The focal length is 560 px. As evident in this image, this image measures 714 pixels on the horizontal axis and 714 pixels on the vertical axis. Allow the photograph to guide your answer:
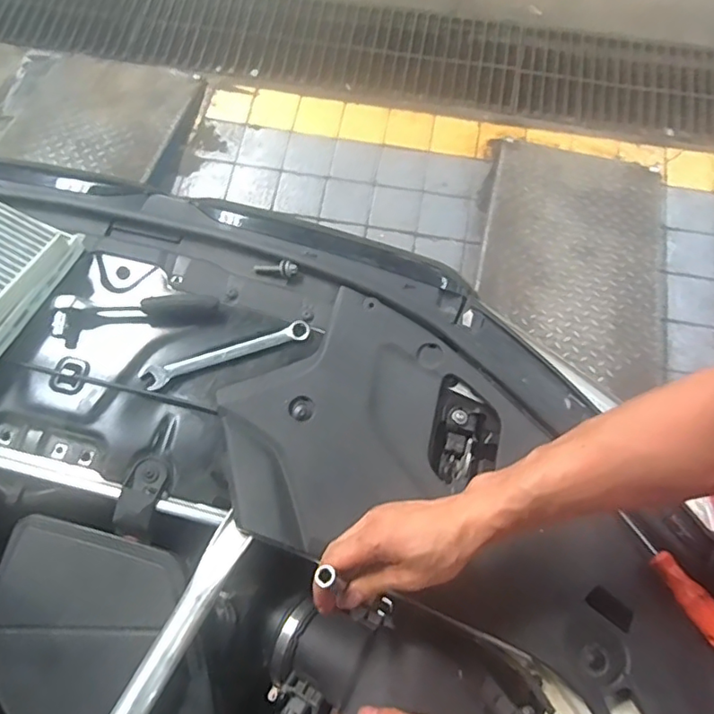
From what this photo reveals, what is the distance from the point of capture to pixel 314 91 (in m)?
2.070

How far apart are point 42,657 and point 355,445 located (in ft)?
1.233

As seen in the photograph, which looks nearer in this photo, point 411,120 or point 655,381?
point 655,381

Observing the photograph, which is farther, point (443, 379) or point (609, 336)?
point (609, 336)

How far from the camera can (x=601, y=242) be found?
65.72 inches

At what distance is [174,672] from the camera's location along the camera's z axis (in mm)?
520

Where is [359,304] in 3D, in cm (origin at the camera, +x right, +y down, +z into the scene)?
(0.3, -6.6, 71.4)

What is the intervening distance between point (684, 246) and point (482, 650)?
1.560m

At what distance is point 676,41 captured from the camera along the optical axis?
208.6 cm

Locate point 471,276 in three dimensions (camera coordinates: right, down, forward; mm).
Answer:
(333, -234, 1642)

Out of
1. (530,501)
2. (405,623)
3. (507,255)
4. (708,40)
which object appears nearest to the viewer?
(530,501)

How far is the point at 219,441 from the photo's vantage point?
2.106ft

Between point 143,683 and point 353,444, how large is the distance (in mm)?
299

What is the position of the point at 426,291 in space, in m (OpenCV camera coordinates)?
(0.092, -0.087, 0.744)

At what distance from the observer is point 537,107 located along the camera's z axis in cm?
202.1

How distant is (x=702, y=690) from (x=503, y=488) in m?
0.297

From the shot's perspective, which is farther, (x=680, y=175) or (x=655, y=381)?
(x=680, y=175)

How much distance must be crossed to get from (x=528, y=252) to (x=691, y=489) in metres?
1.281

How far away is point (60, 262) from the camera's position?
0.705m

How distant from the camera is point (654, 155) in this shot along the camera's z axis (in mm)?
1819

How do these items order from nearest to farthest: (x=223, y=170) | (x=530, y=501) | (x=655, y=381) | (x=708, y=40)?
(x=530, y=501)
(x=655, y=381)
(x=223, y=170)
(x=708, y=40)

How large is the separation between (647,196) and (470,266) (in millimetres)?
619

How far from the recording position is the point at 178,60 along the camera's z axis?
217.8cm
